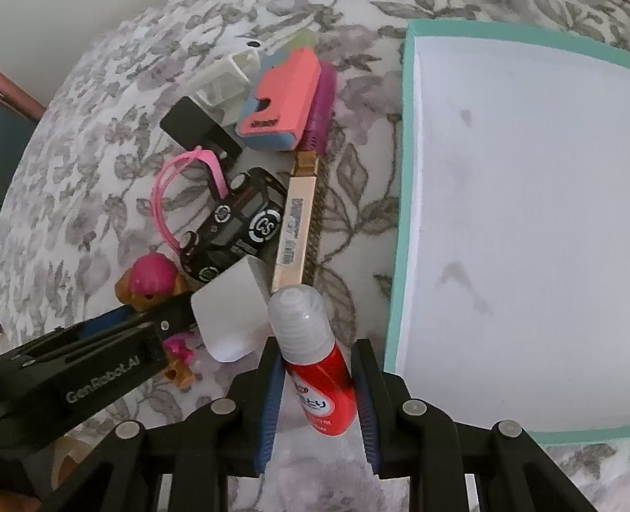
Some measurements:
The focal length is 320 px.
which nearer the teal-rimmed white tray @ (405, 188) or pixel (320, 30)	teal-rimmed white tray @ (405, 188)
direct distance the white cup @ (231, 315)–the teal-rimmed white tray @ (405, 188) (inches)	3.9
the black toy car @ (234, 227) or pixel (407, 226) farther away	black toy car @ (234, 227)
